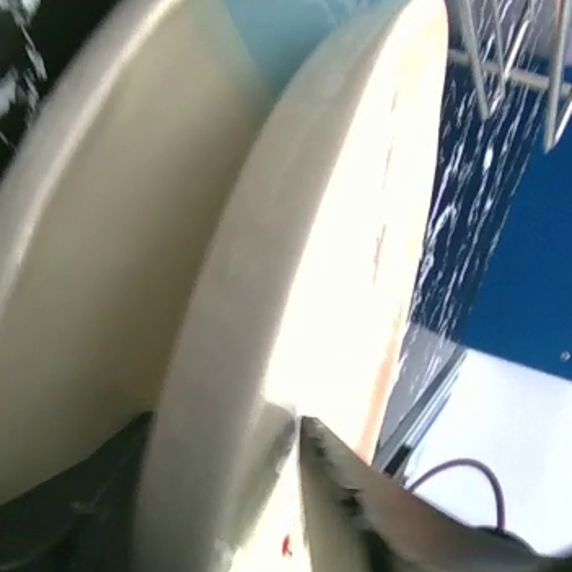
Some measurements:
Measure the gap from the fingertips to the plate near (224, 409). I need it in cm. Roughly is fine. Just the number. 6
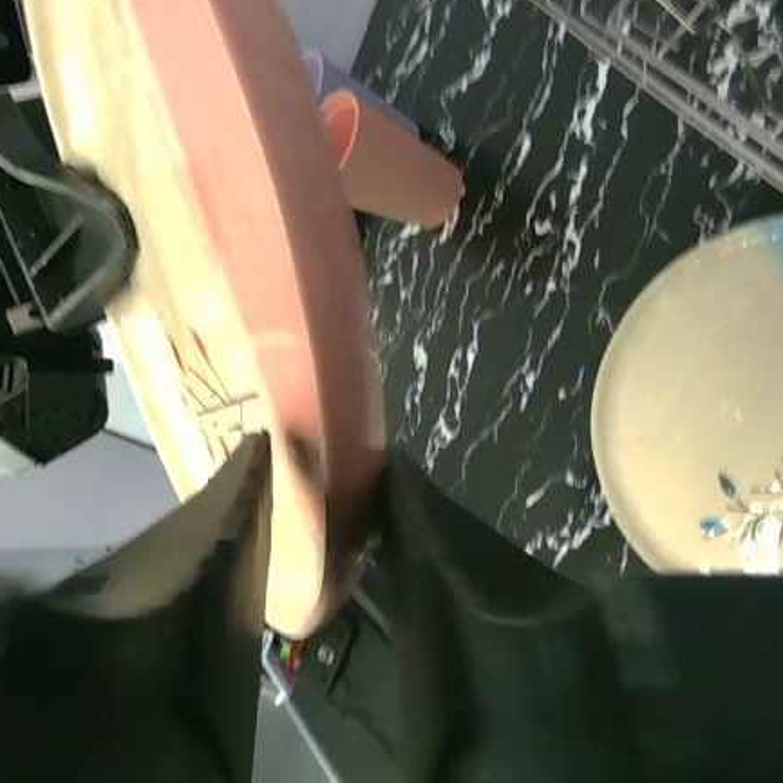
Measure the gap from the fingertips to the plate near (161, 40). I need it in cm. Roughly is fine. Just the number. 8
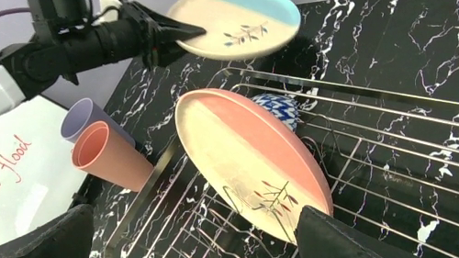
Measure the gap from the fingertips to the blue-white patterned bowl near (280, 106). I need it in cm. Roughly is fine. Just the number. 30
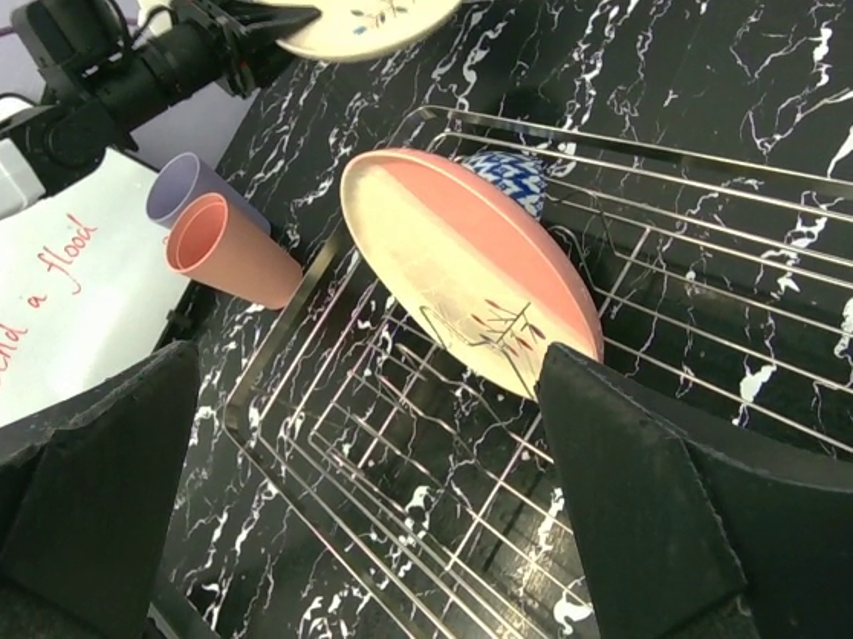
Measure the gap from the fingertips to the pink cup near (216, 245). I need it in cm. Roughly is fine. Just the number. 43
